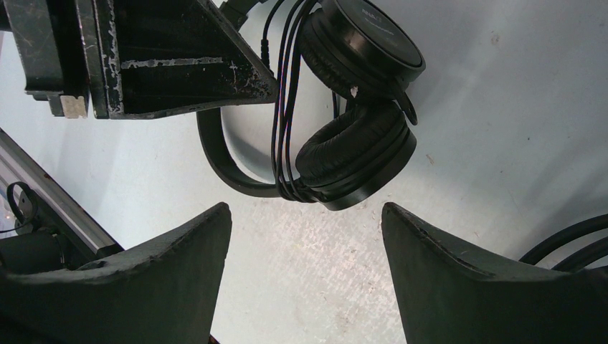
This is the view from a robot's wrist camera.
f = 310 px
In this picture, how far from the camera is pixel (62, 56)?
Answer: 10.3 cm.
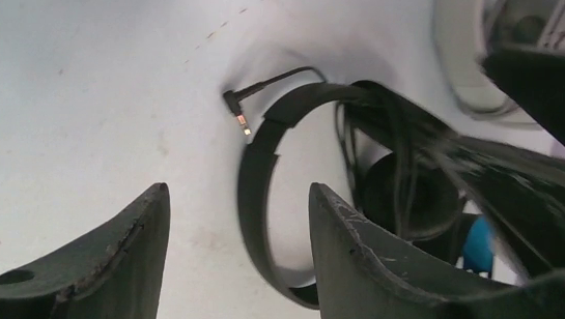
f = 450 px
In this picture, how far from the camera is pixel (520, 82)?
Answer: 19.6 cm.
